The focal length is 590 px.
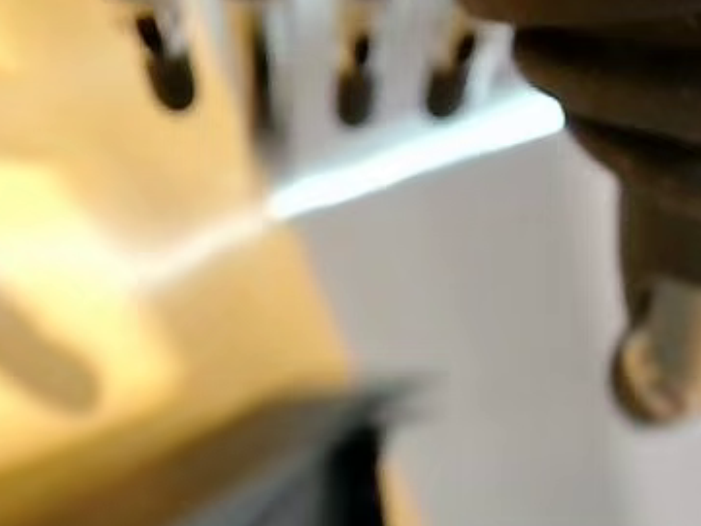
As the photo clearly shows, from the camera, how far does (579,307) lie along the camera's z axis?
0.752 m

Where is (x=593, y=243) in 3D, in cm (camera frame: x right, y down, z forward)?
(27.5, -2.4, 71.3)

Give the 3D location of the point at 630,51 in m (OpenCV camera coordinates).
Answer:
(0.037, -0.029, 0.083)

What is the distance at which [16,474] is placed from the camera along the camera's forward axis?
0.131 m

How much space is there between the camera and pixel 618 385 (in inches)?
6.98

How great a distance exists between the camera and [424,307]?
745 mm

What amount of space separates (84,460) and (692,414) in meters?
0.157

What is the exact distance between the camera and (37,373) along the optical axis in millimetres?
140

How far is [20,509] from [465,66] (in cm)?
15.0

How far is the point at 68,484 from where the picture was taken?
13.4 cm

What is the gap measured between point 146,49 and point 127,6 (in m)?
0.019

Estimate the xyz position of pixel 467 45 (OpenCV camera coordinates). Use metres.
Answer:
(0.029, -0.054, 0.149)

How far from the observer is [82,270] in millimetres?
154

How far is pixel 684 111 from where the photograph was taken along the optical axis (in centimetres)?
8.1

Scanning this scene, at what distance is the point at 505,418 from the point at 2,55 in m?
0.794

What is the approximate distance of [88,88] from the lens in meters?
0.163
